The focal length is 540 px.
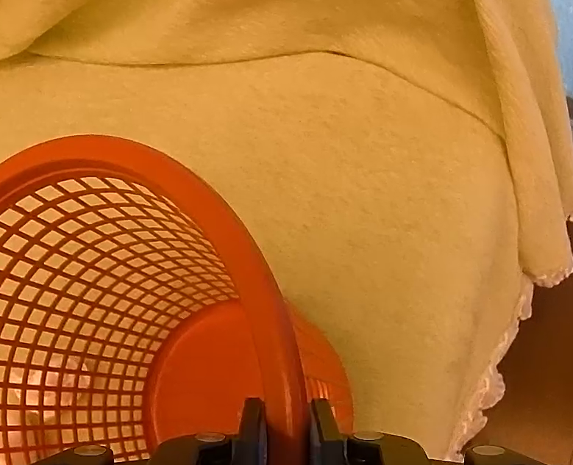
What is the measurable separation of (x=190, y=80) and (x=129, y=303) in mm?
240

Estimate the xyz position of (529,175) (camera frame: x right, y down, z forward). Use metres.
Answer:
(0.174, -0.041, 0.340)

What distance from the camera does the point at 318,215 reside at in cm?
33.6

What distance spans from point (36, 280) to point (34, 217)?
30 mm

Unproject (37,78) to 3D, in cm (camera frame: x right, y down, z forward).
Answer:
(-23.9, -15.0, 44.0)

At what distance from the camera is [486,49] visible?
287 millimetres

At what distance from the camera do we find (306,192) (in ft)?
1.122

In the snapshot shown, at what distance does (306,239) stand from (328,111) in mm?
93

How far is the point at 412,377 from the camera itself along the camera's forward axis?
0.295m

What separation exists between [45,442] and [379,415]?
19.2 cm

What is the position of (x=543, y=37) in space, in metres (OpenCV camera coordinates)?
(0.174, -0.132, 0.300)

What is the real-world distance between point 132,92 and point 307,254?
20.4cm

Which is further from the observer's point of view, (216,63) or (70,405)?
(216,63)

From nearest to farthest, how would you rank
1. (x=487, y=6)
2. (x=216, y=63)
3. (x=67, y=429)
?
(x=67, y=429)
(x=487, y=6)
(x=216, y=63)

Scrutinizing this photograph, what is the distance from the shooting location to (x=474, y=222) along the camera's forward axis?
1.035 feet

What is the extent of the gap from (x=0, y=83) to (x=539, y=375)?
2.370 ft

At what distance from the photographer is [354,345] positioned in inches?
12.10

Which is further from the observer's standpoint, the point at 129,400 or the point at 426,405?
the point at 426,405

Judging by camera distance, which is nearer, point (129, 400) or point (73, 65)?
point (129, 400)

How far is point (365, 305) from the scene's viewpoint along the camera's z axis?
0.312 meters

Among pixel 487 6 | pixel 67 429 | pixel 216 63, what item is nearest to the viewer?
pixel 67 429

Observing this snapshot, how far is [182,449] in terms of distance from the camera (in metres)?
0.082

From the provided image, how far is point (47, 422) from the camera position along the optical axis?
18.1 cm
